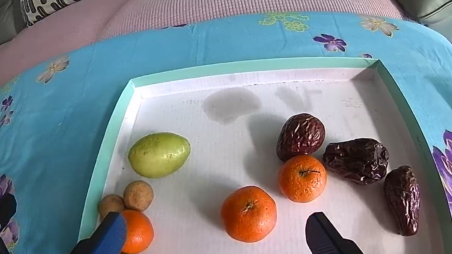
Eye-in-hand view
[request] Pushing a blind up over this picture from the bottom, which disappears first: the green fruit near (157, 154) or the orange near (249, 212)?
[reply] the orange
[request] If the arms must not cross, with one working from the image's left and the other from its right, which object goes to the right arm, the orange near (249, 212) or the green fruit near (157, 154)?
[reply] the orange
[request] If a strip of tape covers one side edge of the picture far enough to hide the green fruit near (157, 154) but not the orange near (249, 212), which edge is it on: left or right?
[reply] left
